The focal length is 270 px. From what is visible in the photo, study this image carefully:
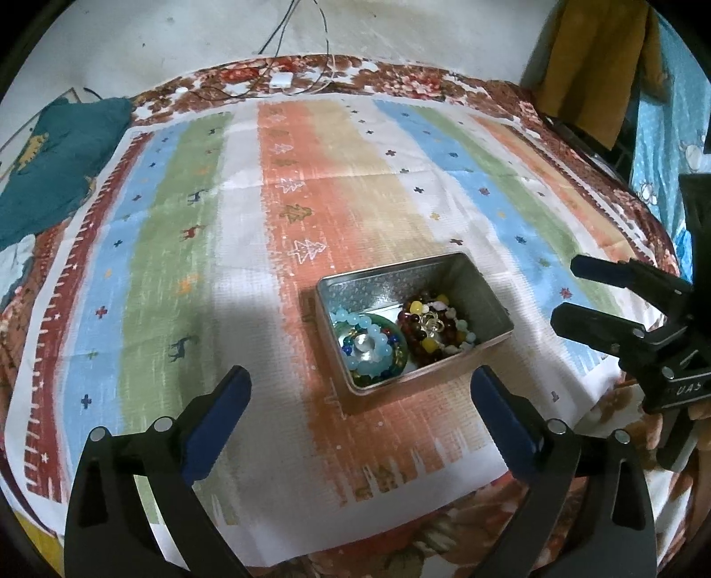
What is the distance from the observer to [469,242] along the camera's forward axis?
34.4cm

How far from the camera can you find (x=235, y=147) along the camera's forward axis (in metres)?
0.422

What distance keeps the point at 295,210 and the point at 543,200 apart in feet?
1.679

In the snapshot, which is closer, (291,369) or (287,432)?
(287,432)

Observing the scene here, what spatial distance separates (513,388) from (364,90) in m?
0.866

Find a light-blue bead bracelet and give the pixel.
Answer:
(371,356)

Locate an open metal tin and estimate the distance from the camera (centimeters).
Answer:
(487,291), 22.0 centimeters

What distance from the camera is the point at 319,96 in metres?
0.612

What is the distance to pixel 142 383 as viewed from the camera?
0.602 feet

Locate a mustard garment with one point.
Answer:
(591, 58)

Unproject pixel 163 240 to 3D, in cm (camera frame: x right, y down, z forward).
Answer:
(-25.4, -6.9, 28.2)

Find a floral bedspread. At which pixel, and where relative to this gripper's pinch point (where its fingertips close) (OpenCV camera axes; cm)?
(400, 76), offset (14.7, -82.8, 62.5)

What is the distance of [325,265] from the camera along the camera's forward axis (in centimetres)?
29.1

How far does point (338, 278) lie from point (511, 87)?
1.344m

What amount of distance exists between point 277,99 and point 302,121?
7.44 inches

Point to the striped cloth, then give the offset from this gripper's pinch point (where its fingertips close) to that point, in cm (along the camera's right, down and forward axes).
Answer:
(222, 267), offset (-15.0, -6.4, 14.1)

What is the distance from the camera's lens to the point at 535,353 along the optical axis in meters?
0.245

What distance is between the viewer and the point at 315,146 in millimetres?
445

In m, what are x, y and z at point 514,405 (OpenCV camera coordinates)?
(0.052, 0.037, 0.076)

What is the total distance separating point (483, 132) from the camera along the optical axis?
2.114 feet

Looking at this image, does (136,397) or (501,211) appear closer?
(136,397)

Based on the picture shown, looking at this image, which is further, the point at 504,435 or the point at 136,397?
the point at 136,397
